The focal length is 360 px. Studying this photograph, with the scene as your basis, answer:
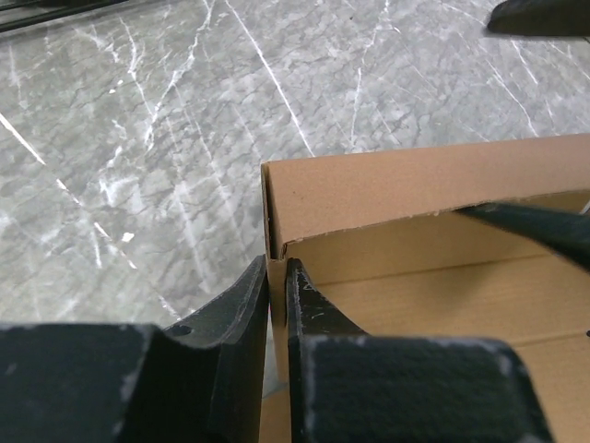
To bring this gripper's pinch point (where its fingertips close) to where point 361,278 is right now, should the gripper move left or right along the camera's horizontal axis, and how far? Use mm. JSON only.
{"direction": "right", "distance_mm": 44}

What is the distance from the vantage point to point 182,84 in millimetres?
280

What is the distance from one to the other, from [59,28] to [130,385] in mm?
349

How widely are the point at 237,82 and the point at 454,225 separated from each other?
203 mm

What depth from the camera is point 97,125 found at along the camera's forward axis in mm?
249

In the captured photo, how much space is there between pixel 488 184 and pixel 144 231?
18.7cm

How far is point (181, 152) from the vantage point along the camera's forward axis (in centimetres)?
25.1

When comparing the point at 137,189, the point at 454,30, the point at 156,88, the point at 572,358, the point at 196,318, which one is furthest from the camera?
the point at 454,30

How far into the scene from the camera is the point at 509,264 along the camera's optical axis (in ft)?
0.670

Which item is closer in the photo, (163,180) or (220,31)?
(163,180)

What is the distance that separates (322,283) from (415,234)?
5.8 centimetres

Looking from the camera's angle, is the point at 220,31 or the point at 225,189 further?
the point at 220,31

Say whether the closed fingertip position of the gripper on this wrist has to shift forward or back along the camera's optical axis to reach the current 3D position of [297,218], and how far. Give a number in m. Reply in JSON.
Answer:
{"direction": "back", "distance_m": 0.031}

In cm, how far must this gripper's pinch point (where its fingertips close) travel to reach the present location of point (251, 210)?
9.8

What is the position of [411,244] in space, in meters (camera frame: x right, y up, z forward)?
(0.064, -0.011, 0.195)

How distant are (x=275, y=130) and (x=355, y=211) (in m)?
0.172

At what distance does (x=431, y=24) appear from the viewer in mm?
385

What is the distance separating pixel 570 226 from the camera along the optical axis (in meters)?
0.097

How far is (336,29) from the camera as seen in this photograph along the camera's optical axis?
34.9 cm

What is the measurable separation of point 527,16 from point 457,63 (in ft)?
0.914

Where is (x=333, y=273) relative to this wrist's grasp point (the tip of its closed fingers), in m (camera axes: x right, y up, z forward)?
(0.028, -0.010, 0.052)

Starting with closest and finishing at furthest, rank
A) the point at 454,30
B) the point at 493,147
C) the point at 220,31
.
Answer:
the point at 493,147 < the point at 220,31 < the point at 454,30

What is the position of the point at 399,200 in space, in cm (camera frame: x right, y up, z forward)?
(3.7, 0.8, 12.6)

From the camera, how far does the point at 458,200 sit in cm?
12.6

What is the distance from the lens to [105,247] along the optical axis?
0.212m

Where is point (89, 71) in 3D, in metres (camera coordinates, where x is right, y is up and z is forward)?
(-0.154, 0.115, 0.269)

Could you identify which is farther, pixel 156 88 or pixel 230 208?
pixel 156 88
